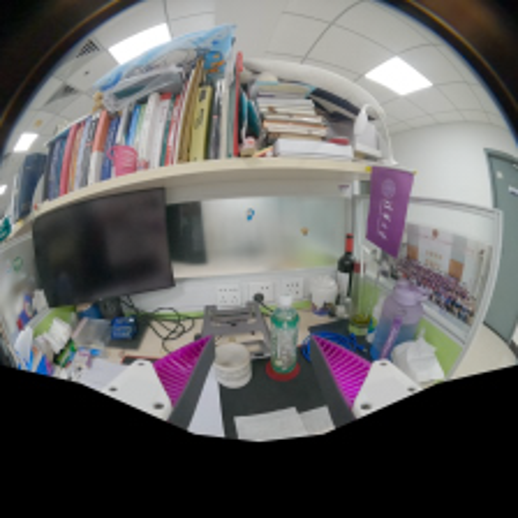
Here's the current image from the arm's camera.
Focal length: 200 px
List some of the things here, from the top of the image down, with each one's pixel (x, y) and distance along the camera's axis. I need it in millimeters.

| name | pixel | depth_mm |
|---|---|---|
| book | [202, 109] | 374 |
| book | [158, 128] | 368 |
| book | [112, 132] | 360 |
| pink mesh basket | [123, 158] | 331 |
| purple pennant flag | [389, 195] | 376 |
| dark wine bottle | [345, 264] | 668 |
| green plastic bottle | [283, 320] | 389 |
| blue cable | [350, 343] | 515 |
| pink mesh basket | [348, 368] | 96 |
| pink mesh basket | [174, 371] | 95 |
| red round coaster | [271, 373] | 443 |
| white paper sheet | [206, 419] | 305 |
| white paper sheet | [285, 424] | 297 |

